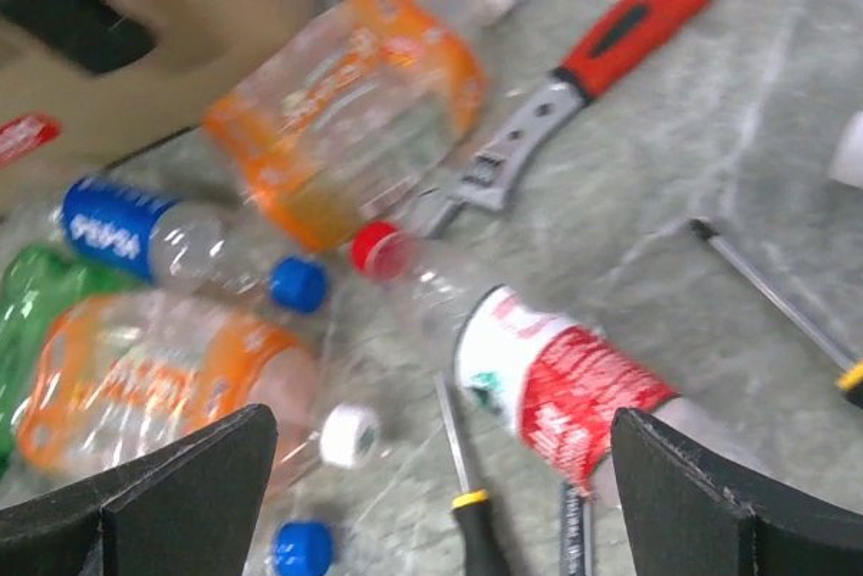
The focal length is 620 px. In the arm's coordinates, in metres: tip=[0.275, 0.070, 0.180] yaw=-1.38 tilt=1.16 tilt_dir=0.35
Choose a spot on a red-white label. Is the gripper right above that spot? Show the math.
Red-white label: pixel (30, 129)
Where the gripper would land: (549, 454)
Offset right in the image ≈ -0.324 m
Offset up in the image ≈ 0.213 m
Image right, in the arm's axes = (cos(yaw), sin(yaw)) = (cos(-1.38), sin(-1.38)) = (0.190, -0.982)
Image up, in the arm's axes = (-sin(yaw), cos(yaw)) = (0.982, 0.190)
Move = offset right × image right + offset up × image up = -0.324 × (0.190, -0.982) + 0.213 × (0.982, 0.190) = (0.148, 0.359) m
New position = tip + move = (0.275, 0.070) + (0.148, 0.359) = (0.423, 0.429) m
Length of the move = √(0.148² + 0.359²) = 0.388 m
Lined up (within 0.02 m)? 0.388 ≥ 0.02, so no
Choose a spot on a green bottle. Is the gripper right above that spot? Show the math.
Green bottle: pixel (50, 279)
Where the gripper would land: (549, 454)
Offset right in the image ≈ -0.311 m
Offset up in the image ≈ 0.117 m
Image right, in the arm's axes = (cos(yaw), sin(yaw)) = (cos(-1.38), sin(-1.38)) = (0.190, -0.982)
Image up, in the arm's axes = (-sin(yaw), cos(yaw)) = (0.982, 0.190)
Move = offset right × image right + offset up × image up = -0.311 × (0.190, -0.982) + 0.117 × (0.982, 0.190) = (0.056, 0.328) m
New position = tip + move = (0.275, 0.070) + (0.056, 0.328) = (0.331, 0.398) m
Length of the move = √(0.056² + 0.328²) = 0.333 m
Lined up (within 0.02 m)? 0.333 ≥ 0.02, so no
